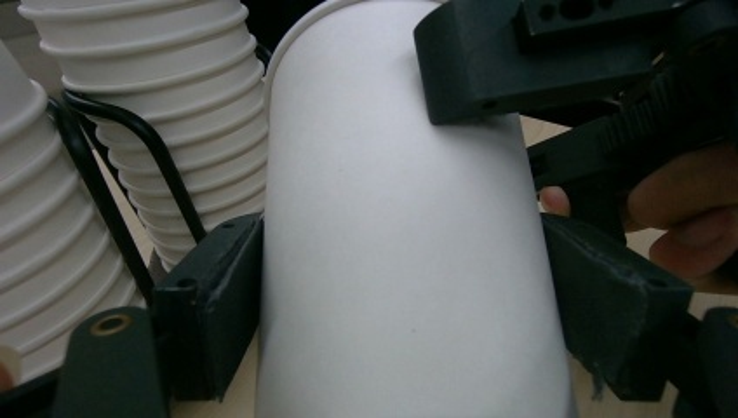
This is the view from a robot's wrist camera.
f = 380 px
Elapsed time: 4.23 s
**Question:** From this vantage point, how far off is the spot at pixel (32, 157)? Give it in inches. Number only.
**Answer:** 4.9

**Question:** the depth at the cup at (392, 216)? Give it in inches. Number only.
**Answer:** 2.7

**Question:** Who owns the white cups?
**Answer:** The photo can't show who owns them.

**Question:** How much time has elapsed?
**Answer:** 4.23 s

**Question:** Measured from the camera, is the spot at pixel (411, 47) farther than the spot at pixel (223, 150)?
**Answer:** No.

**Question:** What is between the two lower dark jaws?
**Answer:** A white cup is between the two lower dark jaws.

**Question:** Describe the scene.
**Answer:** A large white cup is in the middle, with dark gripper parts on either side of it. Stacks of ribbed white cups stand on the left with black wire around them. Part of a hand is visible on the right, and a pale surface shows underneath.

